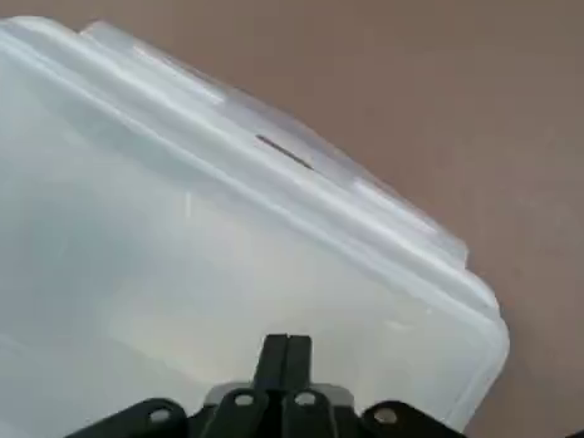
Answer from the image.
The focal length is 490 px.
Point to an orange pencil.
not found
